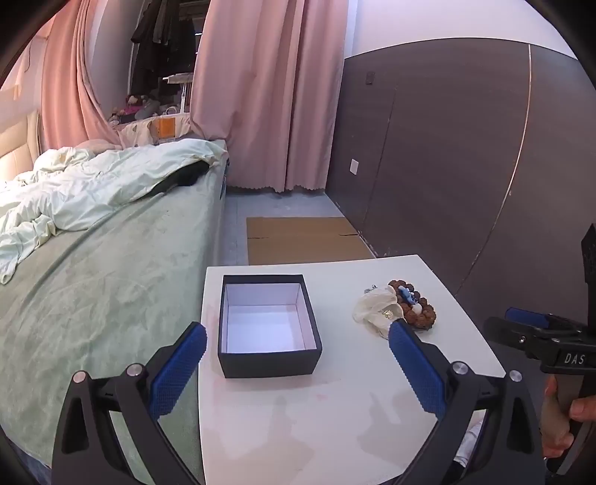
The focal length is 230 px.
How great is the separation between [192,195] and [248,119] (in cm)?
105.6

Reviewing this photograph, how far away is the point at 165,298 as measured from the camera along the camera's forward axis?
0.312 meters

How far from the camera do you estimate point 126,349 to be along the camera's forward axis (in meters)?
0.225

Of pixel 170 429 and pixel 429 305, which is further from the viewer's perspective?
pixel 429 305

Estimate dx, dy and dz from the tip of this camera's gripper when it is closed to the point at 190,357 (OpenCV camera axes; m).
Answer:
(-0.048, 0.011, -0.044)

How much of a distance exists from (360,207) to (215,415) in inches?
54.53

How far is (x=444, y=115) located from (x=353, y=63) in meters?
1.002

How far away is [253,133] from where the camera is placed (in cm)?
142.3

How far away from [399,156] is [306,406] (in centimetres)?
111.2

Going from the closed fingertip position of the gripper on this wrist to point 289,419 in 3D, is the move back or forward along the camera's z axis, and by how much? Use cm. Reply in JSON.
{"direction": "forward", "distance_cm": 7.0}

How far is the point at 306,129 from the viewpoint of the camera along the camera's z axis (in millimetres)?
1505

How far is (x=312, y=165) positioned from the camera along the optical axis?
167.9 centimetres

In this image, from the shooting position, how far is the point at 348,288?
0.381m

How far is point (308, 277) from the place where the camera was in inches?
15.50

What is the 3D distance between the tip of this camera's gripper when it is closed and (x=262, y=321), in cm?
19.0

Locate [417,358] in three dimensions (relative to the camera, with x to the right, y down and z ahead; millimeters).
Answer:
(48, 42, 77)

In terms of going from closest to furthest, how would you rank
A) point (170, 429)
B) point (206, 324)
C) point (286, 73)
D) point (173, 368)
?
point (173, 368), point (170, 429), point (206, 324), point (286, 73)

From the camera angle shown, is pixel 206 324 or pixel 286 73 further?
pixel 286 73

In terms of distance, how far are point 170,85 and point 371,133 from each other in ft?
8.457

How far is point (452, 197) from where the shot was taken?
0.703m

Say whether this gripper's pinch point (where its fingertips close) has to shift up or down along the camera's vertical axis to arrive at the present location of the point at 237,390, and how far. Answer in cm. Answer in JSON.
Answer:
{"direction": "down", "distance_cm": 11.7}

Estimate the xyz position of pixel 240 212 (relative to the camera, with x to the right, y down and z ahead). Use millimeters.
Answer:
(-395, -293, 1518)

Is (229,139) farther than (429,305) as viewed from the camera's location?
Yes

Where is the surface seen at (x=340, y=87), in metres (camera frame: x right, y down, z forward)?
(0.326, -1.315, 1.418)

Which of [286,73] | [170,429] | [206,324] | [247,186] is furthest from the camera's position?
[247,186]

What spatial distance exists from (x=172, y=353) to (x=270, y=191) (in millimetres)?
1881

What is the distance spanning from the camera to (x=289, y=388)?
0.232 meters
